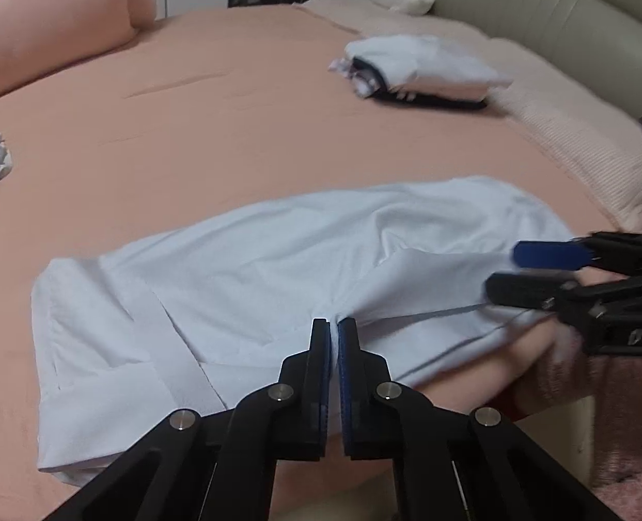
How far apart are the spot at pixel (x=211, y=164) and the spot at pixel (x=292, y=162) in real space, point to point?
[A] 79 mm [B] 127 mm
[A]
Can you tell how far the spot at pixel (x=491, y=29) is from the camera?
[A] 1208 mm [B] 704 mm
[B]
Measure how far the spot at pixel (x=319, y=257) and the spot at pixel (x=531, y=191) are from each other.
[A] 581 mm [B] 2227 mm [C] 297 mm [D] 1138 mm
[C]
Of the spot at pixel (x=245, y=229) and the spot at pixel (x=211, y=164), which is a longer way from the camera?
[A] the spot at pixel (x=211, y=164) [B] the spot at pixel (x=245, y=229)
[A]
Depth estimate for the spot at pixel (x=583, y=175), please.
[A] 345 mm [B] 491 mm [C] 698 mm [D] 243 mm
[A]
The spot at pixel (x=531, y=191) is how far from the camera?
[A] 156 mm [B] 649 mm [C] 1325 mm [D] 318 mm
[D]
